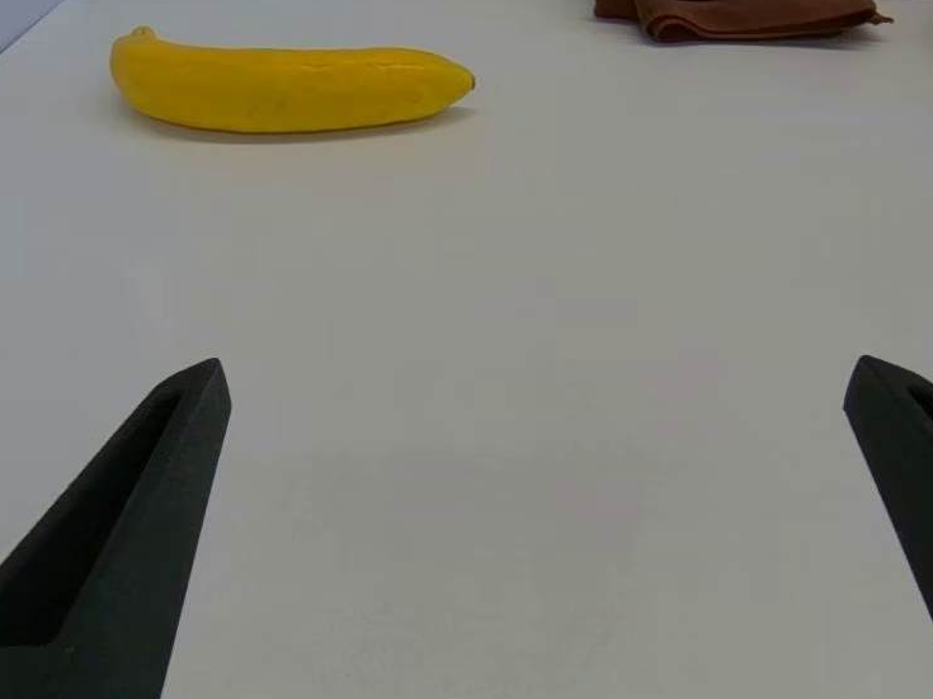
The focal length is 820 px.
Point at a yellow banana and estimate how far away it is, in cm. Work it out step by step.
Position in the image: (251, 90)
Edges: (111, 72), (454, 101)
Size in pixels = sqrt((454 - 111)**2 + (101 - 72)**2) = 344 px
Real size ~ 17.0 cm
Distance from the camera = focal length * real size / size in pixels = 820 * 17.0 / 344 = 40.5 cm
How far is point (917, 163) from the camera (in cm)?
38.3
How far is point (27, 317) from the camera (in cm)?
28.8
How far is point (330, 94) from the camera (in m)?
0.39
